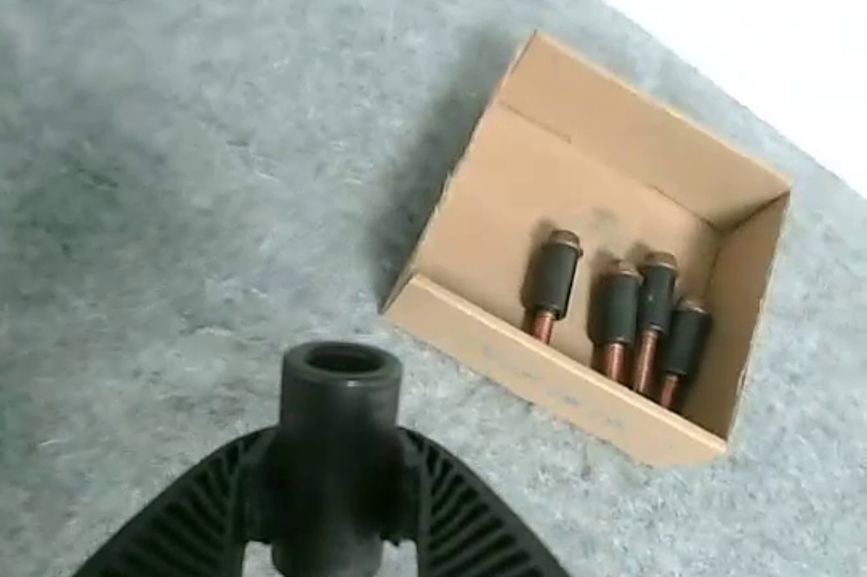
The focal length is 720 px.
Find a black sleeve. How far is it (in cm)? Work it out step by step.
Pixel: (335, 454)
Edge pixels: (255, 465), (415, 465)
Size in the image = 415 - 255 = 160 px
Actual size ≈ 2.5 cm
Distance = focal length * actual size / size in the image = 720 * 2.5 / 160 = 11.2 cm
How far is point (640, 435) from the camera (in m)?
0.317
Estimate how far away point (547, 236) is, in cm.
37.3
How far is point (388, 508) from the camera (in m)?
0.116
